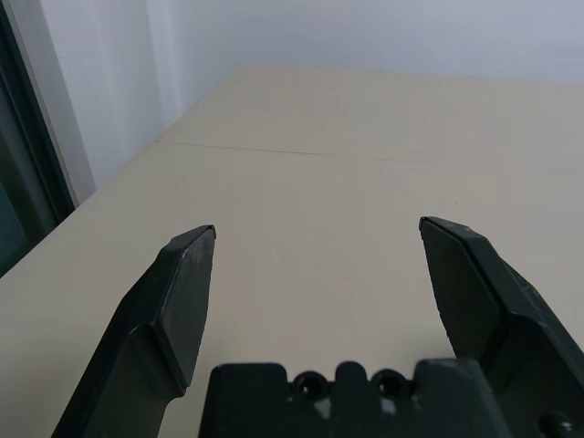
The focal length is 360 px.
| the point at (234,405) distance from viewpoint | 5.7 cm. |
| nearest pick (the point at (114,369), the point at (449,259)) | The point at (114,369). |
| the point at (556,372)–the point at (459,297) distance | 3.2 cm. |
| measured distance the point at (234,405) to the point at (344,418) | 1.7 cm. |
| measured depth of the point at (344,418) | 5.4 cm. |
